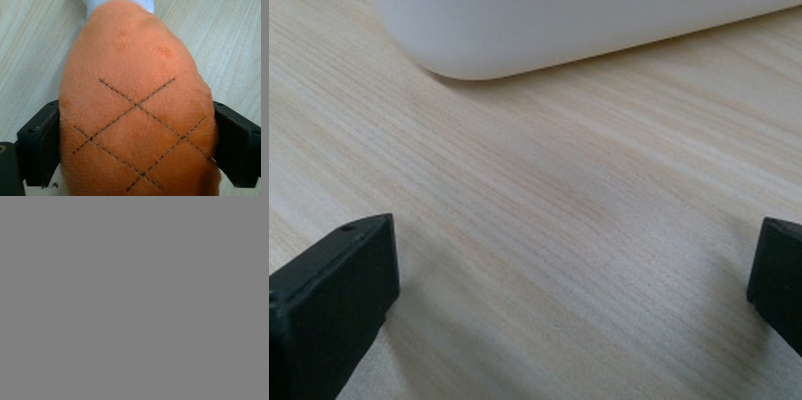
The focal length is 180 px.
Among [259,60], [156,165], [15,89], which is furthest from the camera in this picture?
[259,60]

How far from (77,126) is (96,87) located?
17 mm

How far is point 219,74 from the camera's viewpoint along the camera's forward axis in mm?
126

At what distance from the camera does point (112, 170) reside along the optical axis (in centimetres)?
6.3

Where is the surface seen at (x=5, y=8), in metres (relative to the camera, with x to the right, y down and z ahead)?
(-0.084, -0.060, 0.113)

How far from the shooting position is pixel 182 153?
66 mm

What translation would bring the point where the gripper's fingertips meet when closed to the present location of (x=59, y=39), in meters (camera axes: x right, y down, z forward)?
(-0.049, -0.047, 0.001)

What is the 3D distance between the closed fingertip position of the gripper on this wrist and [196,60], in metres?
0.06

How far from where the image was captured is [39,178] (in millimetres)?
63

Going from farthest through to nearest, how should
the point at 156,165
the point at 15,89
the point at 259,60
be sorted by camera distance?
the point at 259,60
the point at 15,89
the point at 156,165

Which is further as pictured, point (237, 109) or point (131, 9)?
point (237, 109)

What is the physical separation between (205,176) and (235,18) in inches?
4.52

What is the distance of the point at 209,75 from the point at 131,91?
8.2 centimetres

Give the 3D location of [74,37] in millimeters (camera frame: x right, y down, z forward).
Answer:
(-38, -40, 116)

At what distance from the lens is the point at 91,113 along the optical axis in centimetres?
6.5

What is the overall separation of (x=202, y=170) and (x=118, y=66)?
2.02 inches

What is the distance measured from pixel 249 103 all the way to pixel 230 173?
7.4 cm

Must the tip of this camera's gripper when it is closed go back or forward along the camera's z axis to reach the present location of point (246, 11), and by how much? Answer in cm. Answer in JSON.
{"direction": "forward", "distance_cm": 1.8}

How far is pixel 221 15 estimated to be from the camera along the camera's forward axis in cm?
13.0

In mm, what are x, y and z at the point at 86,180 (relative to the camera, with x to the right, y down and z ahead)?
(-16, 31, 65)

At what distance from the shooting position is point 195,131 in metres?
0.07

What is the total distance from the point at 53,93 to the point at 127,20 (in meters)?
0.07

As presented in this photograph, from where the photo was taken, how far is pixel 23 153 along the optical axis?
62 millimetres

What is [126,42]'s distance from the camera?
6.7cm

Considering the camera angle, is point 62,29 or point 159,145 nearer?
point 159,145

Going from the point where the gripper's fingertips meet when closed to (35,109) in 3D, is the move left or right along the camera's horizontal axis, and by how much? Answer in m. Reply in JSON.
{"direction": "left", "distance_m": 0.063}

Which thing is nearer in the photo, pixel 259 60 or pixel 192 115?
pixel 192 115
